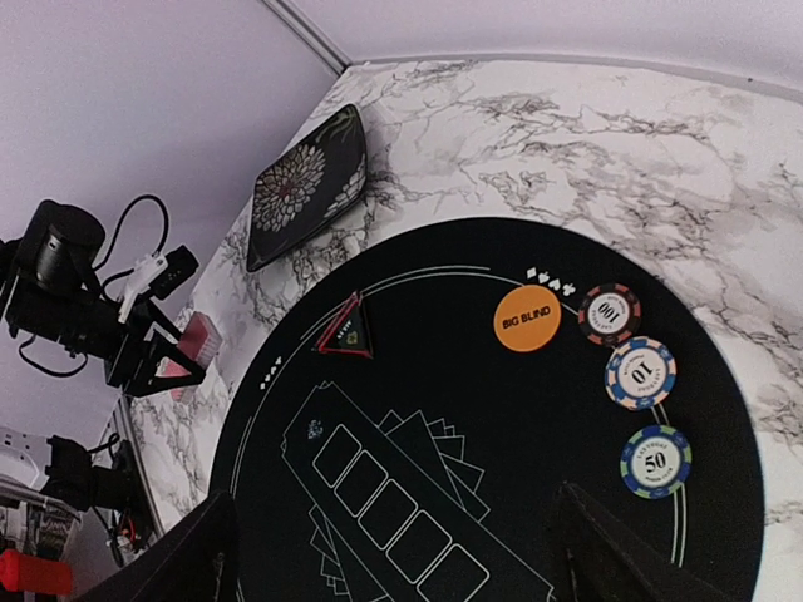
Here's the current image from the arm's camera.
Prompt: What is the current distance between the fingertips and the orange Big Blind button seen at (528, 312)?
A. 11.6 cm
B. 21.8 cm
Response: B

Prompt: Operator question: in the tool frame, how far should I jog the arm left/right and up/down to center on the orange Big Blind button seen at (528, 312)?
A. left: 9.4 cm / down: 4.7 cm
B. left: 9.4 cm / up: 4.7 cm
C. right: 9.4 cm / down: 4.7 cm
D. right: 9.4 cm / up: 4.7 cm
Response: C

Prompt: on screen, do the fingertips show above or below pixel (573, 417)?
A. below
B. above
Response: A

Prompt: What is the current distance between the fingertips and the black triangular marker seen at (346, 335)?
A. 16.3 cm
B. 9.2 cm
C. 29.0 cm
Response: C

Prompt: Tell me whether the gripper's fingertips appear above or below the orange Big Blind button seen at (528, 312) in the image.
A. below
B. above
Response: A

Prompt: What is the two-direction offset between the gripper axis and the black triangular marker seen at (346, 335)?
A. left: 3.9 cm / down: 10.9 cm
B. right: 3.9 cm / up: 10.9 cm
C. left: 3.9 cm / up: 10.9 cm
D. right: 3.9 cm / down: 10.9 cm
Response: A

